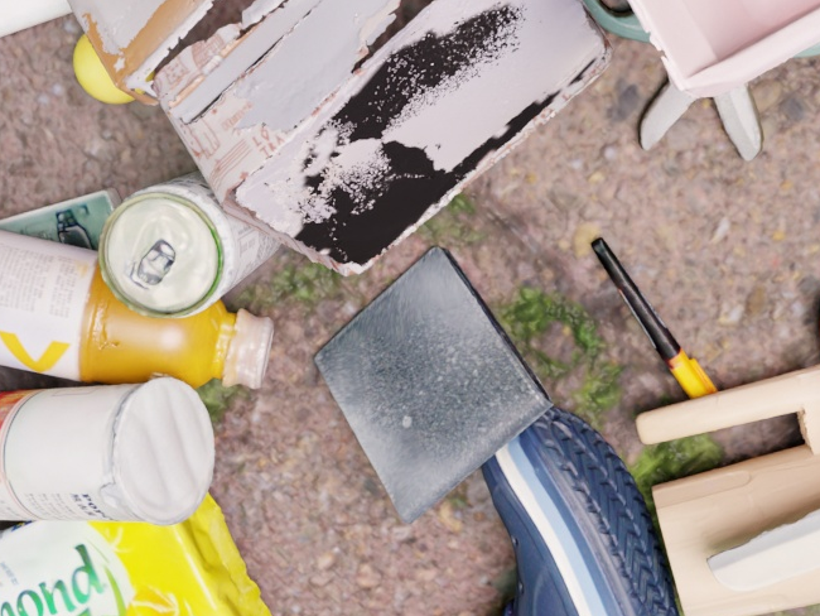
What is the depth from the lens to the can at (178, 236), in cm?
55.7
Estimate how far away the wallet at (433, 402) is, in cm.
60.0
